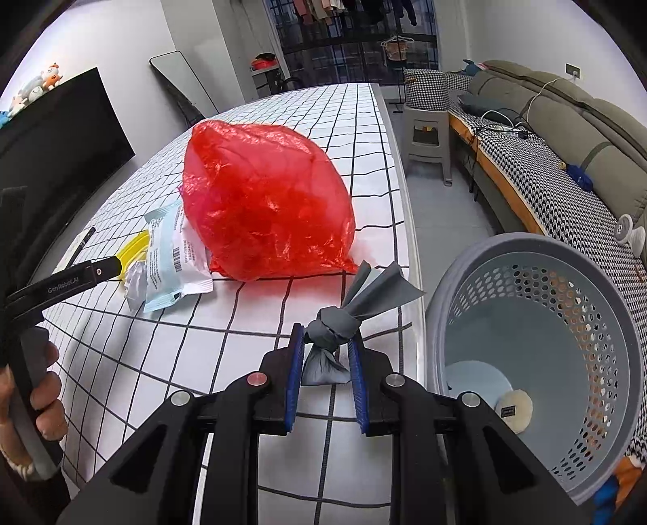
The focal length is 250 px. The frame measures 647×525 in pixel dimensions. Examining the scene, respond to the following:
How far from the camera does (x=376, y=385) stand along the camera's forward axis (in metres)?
0.08

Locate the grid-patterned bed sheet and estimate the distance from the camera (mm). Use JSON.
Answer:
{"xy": [226, 339], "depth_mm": 157}

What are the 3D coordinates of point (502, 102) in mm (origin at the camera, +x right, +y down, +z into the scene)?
(1422, -1390, 1225)

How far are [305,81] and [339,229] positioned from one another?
3.92 meters

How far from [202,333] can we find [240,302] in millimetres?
37

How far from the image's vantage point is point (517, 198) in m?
0.71

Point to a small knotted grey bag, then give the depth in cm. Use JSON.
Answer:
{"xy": [330, 345], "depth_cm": 10.6}

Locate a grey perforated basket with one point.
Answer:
(607, 314)

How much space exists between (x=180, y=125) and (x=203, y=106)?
33.2cm

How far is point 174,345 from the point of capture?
161 millimetres

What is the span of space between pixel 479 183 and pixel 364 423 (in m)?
1.47

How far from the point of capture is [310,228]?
0.444 ft

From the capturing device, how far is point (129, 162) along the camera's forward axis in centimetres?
121.2

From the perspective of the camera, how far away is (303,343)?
0.352 feet

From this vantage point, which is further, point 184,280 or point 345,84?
point 345,84

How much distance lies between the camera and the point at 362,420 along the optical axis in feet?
0.22

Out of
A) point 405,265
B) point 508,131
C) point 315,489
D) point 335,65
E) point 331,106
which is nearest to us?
point 315,489

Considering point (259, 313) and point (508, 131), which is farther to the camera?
point (508, 131)

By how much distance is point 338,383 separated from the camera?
114 millimetres

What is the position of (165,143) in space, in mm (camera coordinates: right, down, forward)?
(-1322, -1100, 1528)
